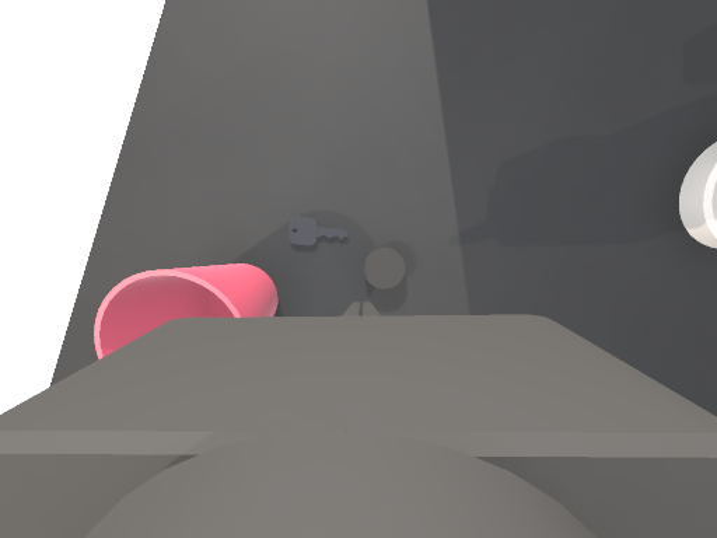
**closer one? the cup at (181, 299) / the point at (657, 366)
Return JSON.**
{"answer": "cup at (181, 299)"}

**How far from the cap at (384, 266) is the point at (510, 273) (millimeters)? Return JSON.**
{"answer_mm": 108}

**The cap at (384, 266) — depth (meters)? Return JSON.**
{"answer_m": 0.233}

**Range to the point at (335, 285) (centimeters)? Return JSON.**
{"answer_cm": 25.1}

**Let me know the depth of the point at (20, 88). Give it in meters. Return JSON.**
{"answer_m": 0.819}

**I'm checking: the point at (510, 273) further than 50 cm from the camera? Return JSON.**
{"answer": false}

